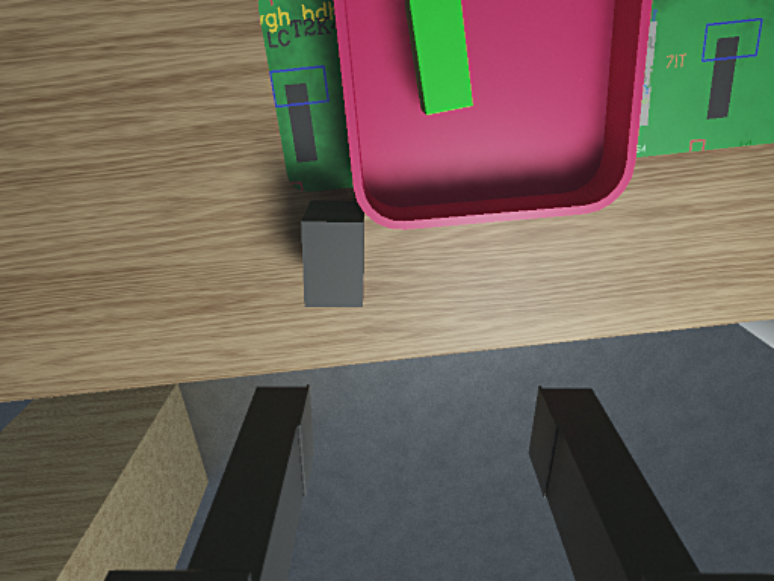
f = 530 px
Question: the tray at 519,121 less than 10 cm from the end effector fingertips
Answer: no

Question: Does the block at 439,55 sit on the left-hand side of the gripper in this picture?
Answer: no

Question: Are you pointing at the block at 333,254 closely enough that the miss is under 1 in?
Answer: no

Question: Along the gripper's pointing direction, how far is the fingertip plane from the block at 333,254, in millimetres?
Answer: 230 mm

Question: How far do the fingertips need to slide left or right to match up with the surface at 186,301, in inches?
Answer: left: 7.1 in

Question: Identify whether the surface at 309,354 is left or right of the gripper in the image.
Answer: left

